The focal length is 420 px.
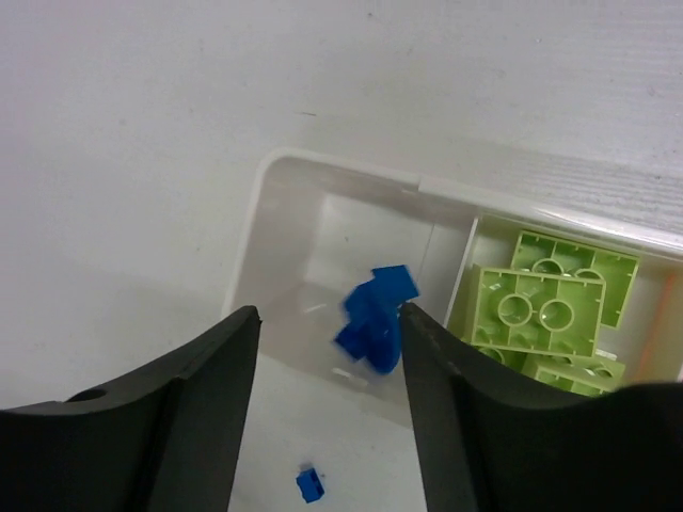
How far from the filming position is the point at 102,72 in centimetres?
31.1

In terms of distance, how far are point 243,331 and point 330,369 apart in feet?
0.424

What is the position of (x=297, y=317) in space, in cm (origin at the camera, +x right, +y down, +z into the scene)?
(-2.8, 3.5, 25.2)

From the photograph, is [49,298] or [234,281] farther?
[49,298]

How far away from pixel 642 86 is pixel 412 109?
10.7cm

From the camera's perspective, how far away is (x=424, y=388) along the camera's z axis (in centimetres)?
10.5

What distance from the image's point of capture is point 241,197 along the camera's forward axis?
0.268m

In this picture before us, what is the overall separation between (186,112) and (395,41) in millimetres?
146

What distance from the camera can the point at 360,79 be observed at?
241 millimetres

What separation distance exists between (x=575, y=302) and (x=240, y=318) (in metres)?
0.126

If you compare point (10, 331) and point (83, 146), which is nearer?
point (83, 146)

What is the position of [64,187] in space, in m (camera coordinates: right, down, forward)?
(-0.217, -0.056, 0.325)

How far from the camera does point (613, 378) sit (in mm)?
168

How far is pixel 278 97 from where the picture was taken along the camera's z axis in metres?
0.259

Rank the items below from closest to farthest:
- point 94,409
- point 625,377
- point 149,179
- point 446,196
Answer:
1. point 94,409
2. point 446,196
3. point 625,377
4. point 149,179

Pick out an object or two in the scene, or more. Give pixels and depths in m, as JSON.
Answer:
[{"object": "white tray", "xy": [320, 165], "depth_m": 0.188}]

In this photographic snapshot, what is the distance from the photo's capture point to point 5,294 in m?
0.350

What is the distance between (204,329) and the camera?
0.914 ft
